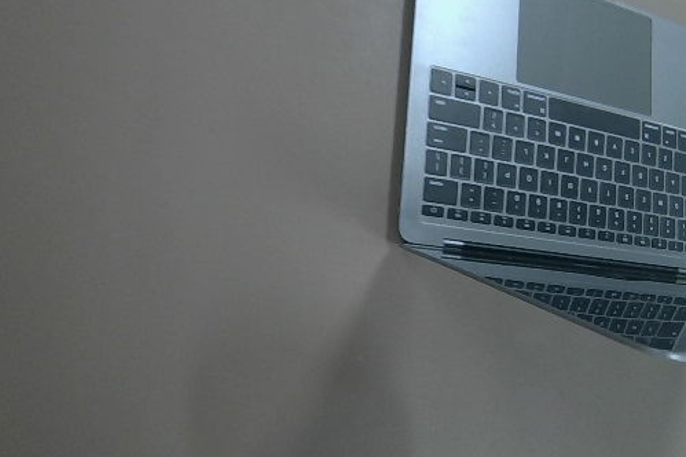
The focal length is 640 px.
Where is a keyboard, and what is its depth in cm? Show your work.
Position in the image: (520, 160)
Endpoints: (558, 237), (577, 102)
Apparent span = √((577 - 558)² + (237 - 102)²) = 136 px
Real span ≈ 10.4 cm
Depth = focal length · real span / apparent span = 640 · 10.4 / 136 = 48.9 cm
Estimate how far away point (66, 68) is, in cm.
33.7
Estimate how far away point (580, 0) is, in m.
0.49
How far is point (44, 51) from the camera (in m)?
0.33
